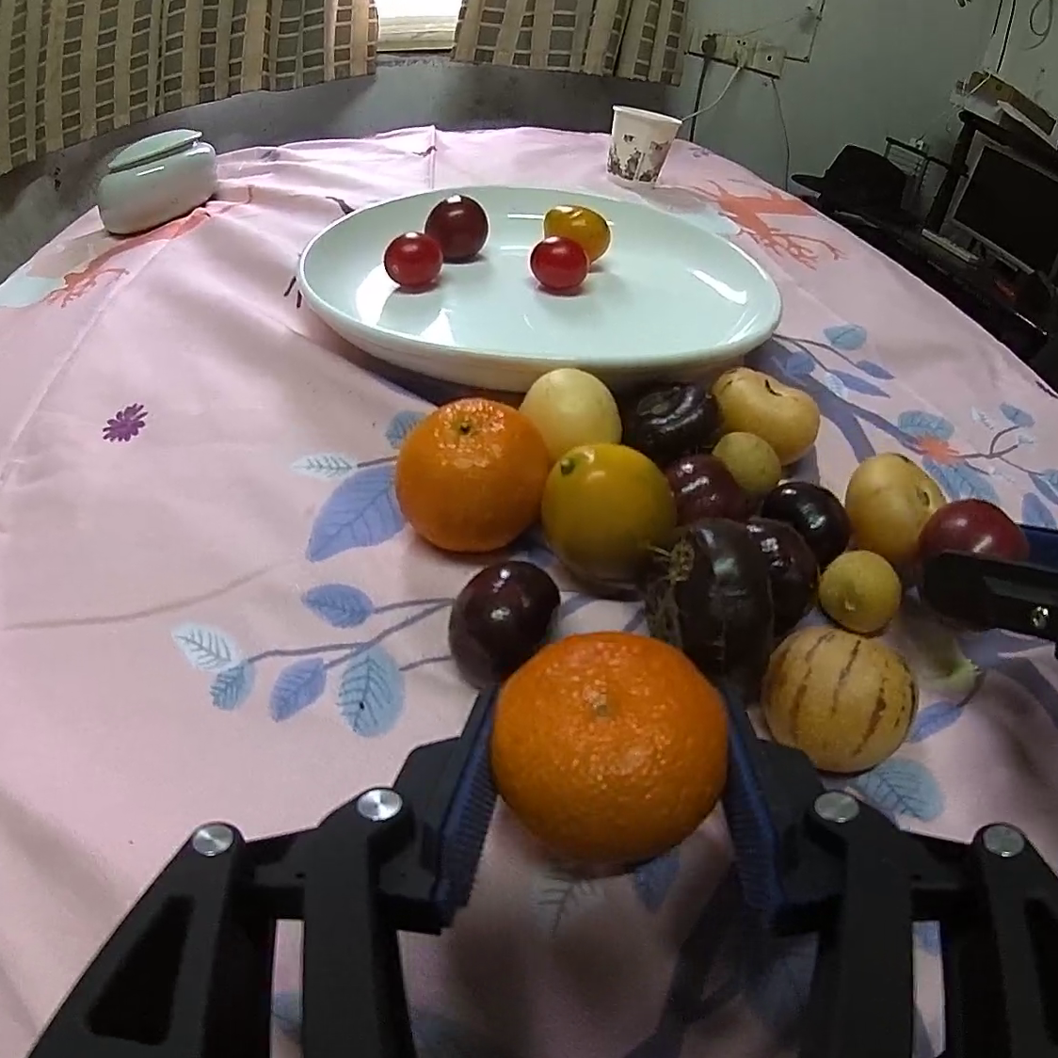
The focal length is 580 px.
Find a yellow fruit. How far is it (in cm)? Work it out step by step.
Pixel: (607, 507)
Edge pixels: (564, 568), (644, 457)
Size in the image = √((644 − 564)² + (568 − 457)²) = 137 px
Physical size ≈ 3.8 cm
Depth = focal length × physical size ÷ size in the image = 580 × 3.8 ÷ 137 = 16.1 cm
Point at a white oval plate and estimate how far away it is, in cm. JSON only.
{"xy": [664, 319], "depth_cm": 29.2}
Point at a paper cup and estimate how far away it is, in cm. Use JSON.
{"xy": [642, 142], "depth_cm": 47.3}
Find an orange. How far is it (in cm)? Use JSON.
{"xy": [609, 761], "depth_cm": 9.1}
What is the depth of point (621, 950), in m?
0.095
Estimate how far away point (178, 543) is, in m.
0.156
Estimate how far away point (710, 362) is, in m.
0.219
